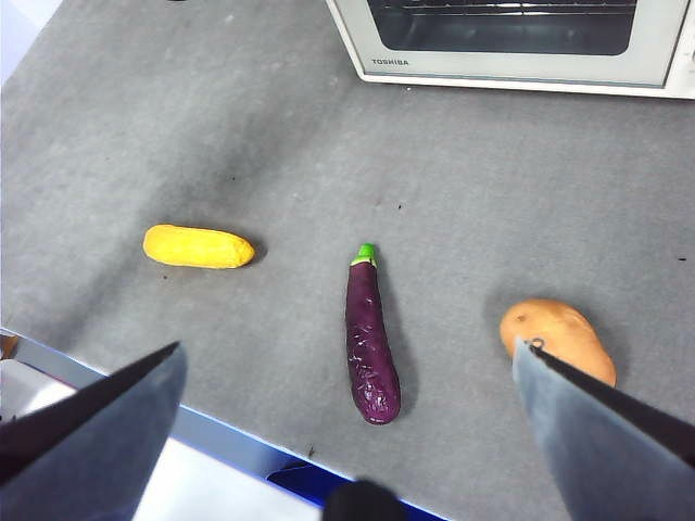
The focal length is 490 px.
(1) So is the potato located at (556,338) closer to the fingertips, or the corn cob located at (198,245)?
Solution: potato
(2) the eggplant located at (369,342) less than 0.1m from the end effector fingertips
True or false?
Solution: false
